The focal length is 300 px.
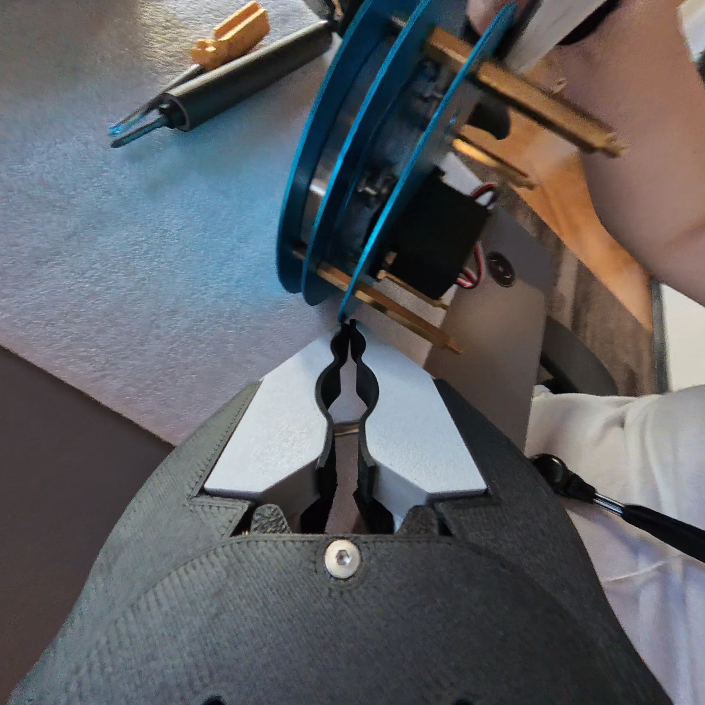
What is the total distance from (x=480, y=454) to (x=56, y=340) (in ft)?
0.51

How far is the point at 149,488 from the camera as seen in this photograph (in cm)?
6.6

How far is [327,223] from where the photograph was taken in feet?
0.31

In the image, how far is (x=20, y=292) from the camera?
0.11 meters

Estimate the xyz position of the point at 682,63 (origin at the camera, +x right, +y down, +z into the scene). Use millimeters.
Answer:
(228, -200, 206)

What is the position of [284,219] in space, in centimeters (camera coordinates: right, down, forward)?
(-2.2, -4.4, 9.8)

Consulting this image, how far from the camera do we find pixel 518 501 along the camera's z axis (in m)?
0.06

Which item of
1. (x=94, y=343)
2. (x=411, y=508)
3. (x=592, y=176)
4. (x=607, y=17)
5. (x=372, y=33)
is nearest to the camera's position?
(x=411, y=508)

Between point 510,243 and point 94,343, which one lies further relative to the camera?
point 510,243

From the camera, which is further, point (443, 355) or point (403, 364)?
point (443, 355)

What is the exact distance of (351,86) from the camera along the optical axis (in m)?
0.09

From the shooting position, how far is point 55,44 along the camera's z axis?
0.14 metres

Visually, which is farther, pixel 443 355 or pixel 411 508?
pixel 443 355

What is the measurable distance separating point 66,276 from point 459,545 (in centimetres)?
16.6

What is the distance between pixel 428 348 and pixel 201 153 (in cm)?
17.4

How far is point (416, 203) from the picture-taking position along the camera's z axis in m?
0.11

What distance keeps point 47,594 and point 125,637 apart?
9.5 centimetres

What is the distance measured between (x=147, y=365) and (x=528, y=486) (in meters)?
0.14

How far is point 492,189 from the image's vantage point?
0.907ft

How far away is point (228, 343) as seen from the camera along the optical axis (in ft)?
0.47

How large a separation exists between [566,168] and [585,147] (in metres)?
3.04

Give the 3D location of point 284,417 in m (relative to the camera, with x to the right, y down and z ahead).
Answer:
(-0.019, 0.018, 0.083)

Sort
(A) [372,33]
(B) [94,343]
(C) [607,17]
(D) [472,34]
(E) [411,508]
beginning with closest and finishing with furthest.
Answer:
1. (E) [411,508]
2. (A) [372,33]
3. (B) [94,343]
4. (D) [472,34]
5. (C) [607,17]
